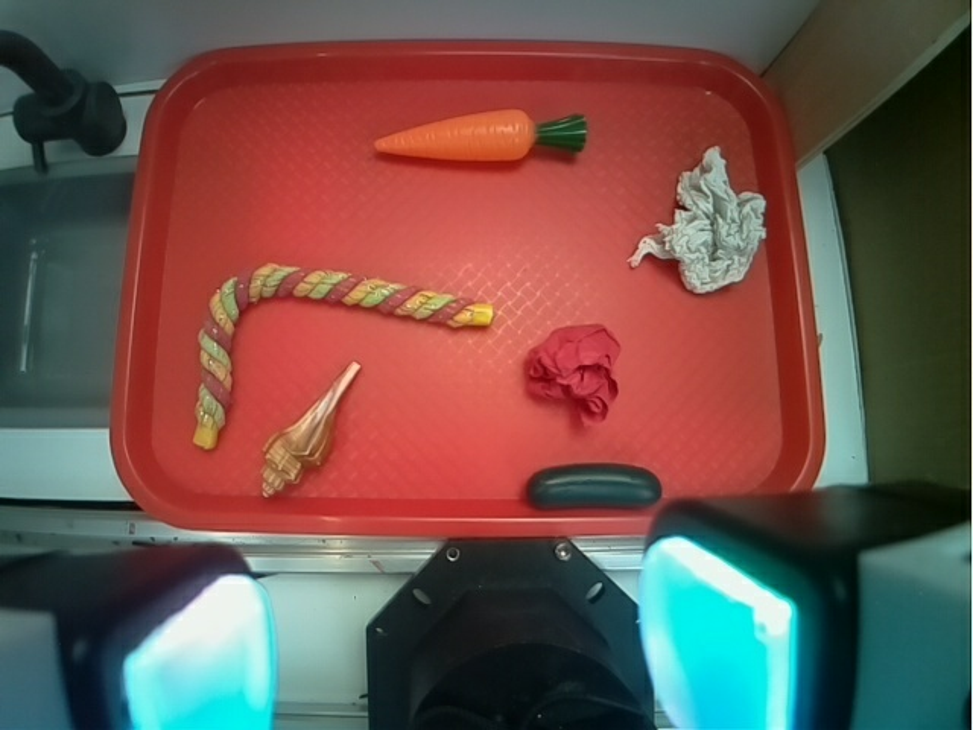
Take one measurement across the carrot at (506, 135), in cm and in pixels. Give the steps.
Actual span: about 11.6 cm
Endpoints: (393, 135), (586, 135)
Span in the image = 586 - 393 = 193 px
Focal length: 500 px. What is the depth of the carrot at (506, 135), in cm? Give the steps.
Depth = focal length * actual span / span in the image = 500 * 11.6 / 193 = 30.1 cm
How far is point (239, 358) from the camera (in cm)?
28.7
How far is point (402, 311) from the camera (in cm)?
28.7
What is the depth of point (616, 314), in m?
0.297
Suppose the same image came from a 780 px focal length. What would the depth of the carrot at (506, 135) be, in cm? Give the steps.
Depth = focal length * actual span / span in the image = 780 * 11.6 / 193 = 46.9 cm
